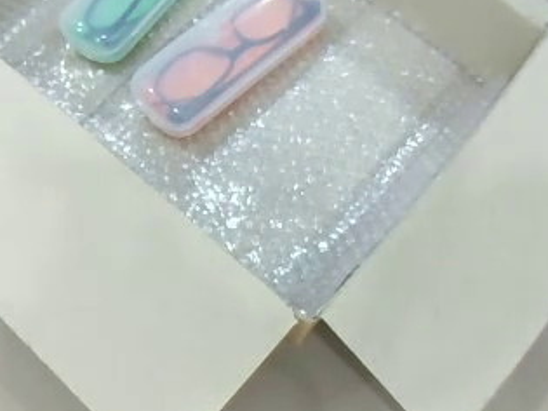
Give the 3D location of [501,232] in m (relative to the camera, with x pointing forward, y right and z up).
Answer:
(0.351, 0.133, -0.013)

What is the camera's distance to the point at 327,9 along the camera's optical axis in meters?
0.486

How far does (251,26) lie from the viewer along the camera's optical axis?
1.559 feet

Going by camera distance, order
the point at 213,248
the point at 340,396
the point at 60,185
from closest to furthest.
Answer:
the point at 213,248 < the point at 60,185 < the point at 340,396

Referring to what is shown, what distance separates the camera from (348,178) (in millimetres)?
443

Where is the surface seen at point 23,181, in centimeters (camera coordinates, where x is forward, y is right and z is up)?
(36.1, -15.0, 1.7)

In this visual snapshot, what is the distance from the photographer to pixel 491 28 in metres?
0.423

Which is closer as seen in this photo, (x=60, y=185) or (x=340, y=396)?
(x=60, y=185)

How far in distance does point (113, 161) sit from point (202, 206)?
101mm

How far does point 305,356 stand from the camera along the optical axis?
0.412m

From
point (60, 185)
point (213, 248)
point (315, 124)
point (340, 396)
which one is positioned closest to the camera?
point (213, 248)

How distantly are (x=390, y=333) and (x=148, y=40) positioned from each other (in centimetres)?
29.4

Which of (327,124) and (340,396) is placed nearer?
(340,396)

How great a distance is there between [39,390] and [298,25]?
1.080ft

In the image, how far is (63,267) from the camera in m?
0.353

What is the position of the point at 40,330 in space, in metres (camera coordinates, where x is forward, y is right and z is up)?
(0.357, -0.140, -0.074)

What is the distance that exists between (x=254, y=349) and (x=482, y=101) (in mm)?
265

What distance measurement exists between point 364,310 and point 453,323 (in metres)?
0.059

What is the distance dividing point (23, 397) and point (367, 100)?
328 millimetres

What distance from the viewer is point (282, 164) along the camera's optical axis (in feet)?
1.462

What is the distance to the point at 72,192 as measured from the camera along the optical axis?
0.351 metres

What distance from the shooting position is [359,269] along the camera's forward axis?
1.039ft

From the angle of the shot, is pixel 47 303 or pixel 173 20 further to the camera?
pixel 173 20
